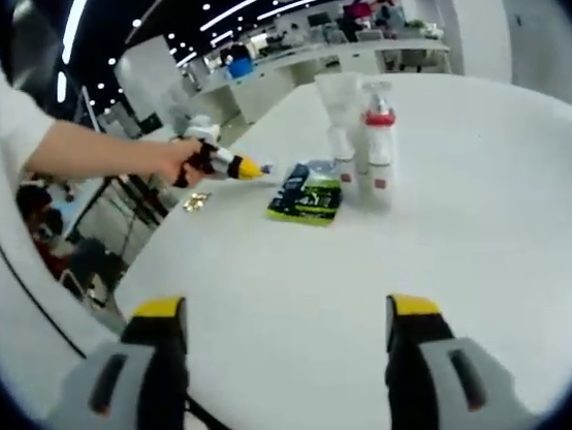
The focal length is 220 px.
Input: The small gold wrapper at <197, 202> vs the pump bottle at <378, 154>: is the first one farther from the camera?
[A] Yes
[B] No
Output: A
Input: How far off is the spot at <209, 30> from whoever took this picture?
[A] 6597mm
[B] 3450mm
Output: B
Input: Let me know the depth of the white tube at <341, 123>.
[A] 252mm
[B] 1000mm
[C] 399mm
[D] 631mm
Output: A
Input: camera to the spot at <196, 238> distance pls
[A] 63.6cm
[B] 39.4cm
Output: B
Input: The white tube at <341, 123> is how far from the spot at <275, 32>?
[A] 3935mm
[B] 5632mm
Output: B
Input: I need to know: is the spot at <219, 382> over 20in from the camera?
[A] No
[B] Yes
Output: A
